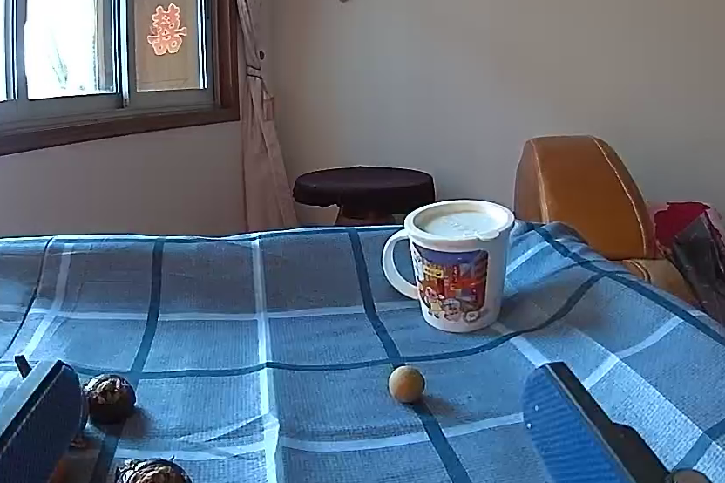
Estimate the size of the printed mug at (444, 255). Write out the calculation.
True span ≈ 12.1 cm
Opposite edges: (433, 326), (454, 200)
Apparent span = √((454 - 433)² + (326 - 200)²) = 128 px
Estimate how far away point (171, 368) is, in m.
0.405
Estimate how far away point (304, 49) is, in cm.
269.7
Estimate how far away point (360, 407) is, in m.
0.350
